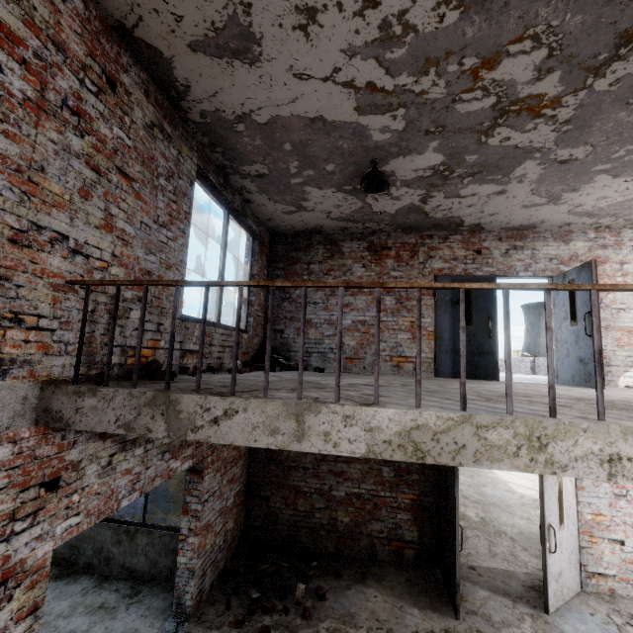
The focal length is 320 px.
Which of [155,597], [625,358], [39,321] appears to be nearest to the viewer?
[39,321]

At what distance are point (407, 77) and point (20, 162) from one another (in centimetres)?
348

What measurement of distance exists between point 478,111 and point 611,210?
4.10 meters

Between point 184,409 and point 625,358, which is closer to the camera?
point 184,409

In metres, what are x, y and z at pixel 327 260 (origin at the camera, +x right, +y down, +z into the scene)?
(0.26, -1.30, 7.35)

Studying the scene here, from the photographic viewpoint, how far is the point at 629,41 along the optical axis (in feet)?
9.21

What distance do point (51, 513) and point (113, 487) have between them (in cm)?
62

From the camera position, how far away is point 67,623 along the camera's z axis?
4383mm

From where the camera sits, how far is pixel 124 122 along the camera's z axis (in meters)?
3.09

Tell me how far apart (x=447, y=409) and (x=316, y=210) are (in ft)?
16.9

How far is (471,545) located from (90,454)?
24.7 ft

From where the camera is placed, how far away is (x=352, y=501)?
629 centimetres

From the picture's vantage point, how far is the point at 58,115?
245 cm

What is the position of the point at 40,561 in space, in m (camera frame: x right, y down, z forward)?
(-2.09, 1.85, 2.39)

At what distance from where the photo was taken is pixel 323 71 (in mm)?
3250

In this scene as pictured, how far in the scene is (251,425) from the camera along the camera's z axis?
207 cm

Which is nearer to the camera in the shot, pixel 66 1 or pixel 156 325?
pixel 66 1

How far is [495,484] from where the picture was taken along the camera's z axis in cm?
1029

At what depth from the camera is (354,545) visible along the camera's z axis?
6.17 metres

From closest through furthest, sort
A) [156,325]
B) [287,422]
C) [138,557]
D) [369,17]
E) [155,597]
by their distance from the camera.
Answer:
1. [287,422]
2. [369,17]
3. [156,325]
4. [155,597]
5. [138,557]

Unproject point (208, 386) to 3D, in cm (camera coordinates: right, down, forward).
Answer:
(-95, 61, 277)

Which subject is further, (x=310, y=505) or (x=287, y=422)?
(x=310, y=505)

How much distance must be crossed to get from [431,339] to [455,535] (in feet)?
11.3
